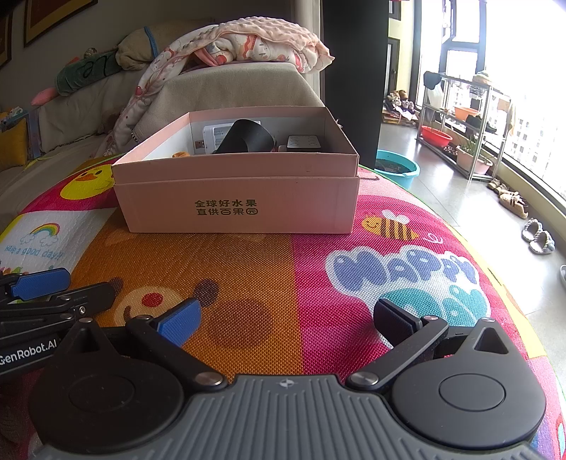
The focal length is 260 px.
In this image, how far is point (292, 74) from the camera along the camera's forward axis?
0.381 meters

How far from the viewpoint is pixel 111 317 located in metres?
0.143

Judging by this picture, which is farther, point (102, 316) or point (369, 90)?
point (369, 90)

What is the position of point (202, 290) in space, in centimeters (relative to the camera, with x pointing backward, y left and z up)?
(-16.6, 5.5, -3.4)

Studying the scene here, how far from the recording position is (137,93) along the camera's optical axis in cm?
43.9

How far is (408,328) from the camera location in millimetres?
94

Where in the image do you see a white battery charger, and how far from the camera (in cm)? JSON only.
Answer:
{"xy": [216, 134], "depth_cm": 31.7}

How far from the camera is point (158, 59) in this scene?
43.2cm

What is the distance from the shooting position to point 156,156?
0.821 feet

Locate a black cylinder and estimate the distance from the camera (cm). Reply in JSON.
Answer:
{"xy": [246, 142], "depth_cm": 23.1}

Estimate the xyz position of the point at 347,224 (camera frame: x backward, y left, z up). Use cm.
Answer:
(-20.4, -4.7, 1.2)

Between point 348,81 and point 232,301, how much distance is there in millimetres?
942

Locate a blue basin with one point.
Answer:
(396, 170)

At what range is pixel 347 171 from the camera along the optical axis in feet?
0.582

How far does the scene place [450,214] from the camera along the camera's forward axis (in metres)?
1.264

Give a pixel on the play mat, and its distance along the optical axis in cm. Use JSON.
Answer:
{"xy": [283, 269], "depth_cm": 18.2}

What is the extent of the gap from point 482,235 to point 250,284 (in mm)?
1417

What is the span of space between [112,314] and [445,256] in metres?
0.262

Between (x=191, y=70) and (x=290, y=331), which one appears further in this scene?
(x=191, y=70)

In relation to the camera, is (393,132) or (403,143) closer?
(403,143)

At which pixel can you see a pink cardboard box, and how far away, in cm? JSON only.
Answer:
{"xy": [237, 209], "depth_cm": 19.7}

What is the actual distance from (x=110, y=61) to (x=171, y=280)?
1.190 meters

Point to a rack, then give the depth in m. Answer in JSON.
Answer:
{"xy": [456, 120], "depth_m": 1.658}
